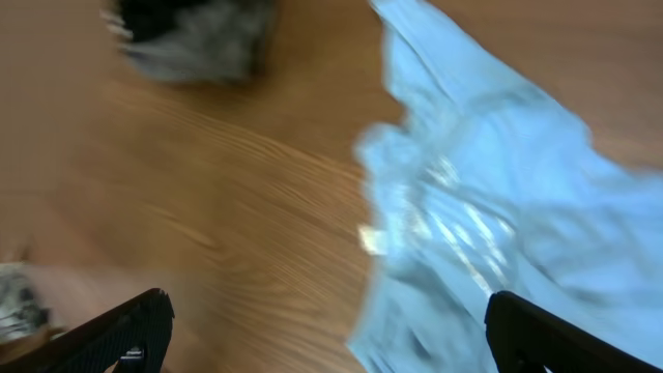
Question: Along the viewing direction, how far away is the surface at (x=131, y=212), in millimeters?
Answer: Around 562 mm

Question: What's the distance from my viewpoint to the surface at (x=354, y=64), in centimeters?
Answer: Around 43.0 cm

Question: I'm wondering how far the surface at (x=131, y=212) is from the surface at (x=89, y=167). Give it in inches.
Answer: Around 6.8 in

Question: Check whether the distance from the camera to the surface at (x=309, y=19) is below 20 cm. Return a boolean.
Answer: False

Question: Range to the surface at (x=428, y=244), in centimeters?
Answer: Around 34.5 cm

